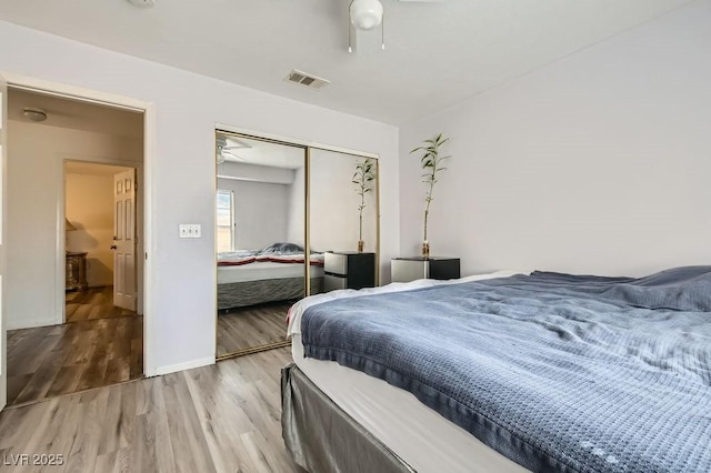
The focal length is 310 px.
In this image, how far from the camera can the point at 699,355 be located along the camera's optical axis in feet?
2.84

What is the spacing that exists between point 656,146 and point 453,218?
160cm

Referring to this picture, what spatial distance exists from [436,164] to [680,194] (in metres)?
1.97

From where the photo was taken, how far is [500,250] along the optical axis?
2822 mm

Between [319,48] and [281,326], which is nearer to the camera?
[319,48]

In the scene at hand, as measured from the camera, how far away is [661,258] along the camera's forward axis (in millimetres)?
1938

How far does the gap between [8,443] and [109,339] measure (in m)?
1.81

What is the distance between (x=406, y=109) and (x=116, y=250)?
4683 mm

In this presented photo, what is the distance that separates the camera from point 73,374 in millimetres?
2418

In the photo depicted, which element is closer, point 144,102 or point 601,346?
point 601,346

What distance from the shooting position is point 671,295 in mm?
1427

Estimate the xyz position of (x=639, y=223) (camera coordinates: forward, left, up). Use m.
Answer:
(2.03, -1.84, 0.08)

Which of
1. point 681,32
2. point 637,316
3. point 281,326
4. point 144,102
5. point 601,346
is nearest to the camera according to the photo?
point 601,346

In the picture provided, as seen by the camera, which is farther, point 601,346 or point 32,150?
point 32,150

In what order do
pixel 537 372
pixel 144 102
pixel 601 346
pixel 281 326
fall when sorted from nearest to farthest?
pixel 537 372 < pixel 601 346 < pixel 144 102 < pixel 281 326

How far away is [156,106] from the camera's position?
2465mm

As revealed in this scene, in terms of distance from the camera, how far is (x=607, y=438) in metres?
0.52

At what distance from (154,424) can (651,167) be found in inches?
134

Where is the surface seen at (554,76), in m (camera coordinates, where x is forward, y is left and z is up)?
(2.44, -1.55, 1.25)

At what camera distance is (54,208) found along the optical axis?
12.6 feet

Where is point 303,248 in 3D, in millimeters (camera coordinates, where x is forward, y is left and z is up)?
(3330, 549, -124)

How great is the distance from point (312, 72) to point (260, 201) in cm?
131

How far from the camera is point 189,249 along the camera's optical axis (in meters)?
2.62
